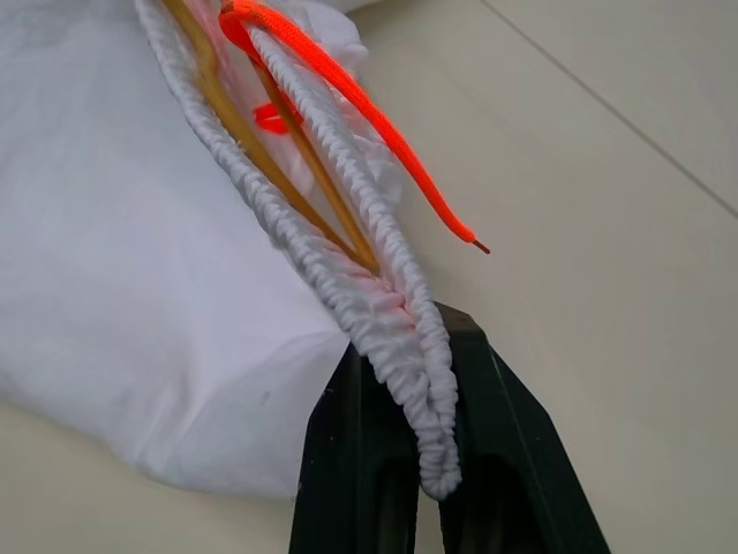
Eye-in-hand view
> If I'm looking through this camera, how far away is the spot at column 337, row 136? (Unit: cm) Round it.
9 centimetres
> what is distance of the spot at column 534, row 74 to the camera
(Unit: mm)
265 millimetres
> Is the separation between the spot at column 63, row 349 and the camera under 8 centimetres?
no
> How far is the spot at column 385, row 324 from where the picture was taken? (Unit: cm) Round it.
7 centimetres
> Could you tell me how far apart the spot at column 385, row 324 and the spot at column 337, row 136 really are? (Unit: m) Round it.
0.04 metres
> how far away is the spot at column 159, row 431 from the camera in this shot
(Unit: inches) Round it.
6 inches
